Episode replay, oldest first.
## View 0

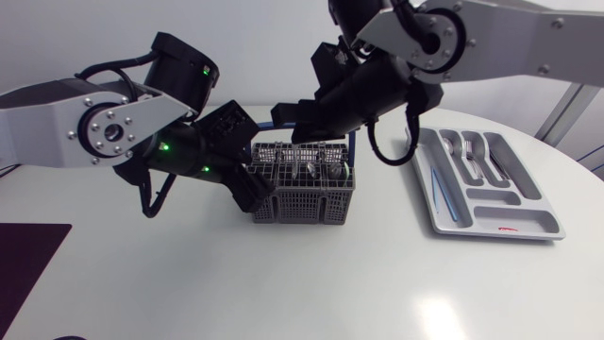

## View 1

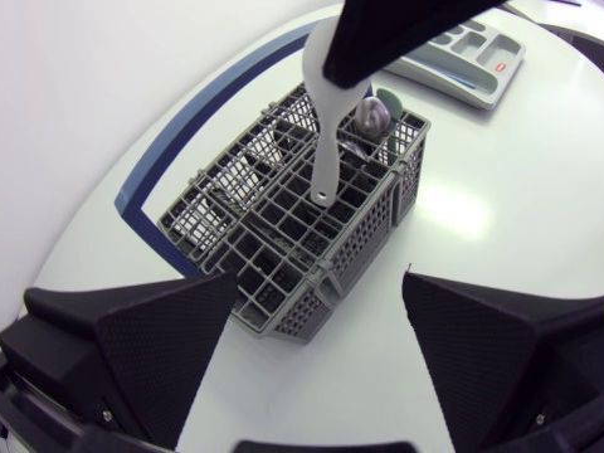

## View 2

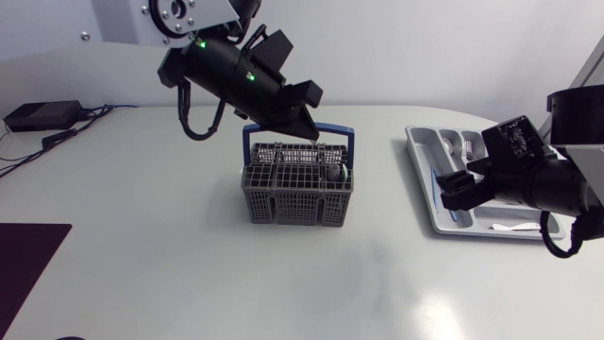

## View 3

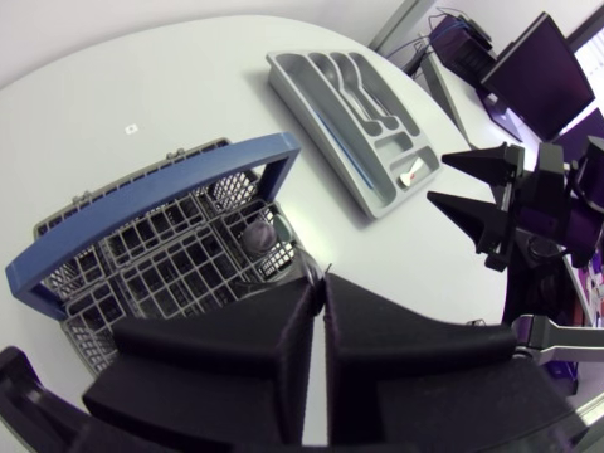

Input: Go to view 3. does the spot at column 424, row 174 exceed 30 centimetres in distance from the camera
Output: Yes.
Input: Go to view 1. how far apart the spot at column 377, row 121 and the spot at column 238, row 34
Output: 61.2 centimetres.
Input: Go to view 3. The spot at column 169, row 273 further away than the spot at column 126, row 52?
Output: No.
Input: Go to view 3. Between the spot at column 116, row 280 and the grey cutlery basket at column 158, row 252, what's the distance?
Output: 4.3 centimetres.
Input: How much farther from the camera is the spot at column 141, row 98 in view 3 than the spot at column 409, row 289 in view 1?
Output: 28.2 centimetres.
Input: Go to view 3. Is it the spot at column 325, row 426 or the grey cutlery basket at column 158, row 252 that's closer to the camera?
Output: The grey cutlery basket at column 158, row 252.
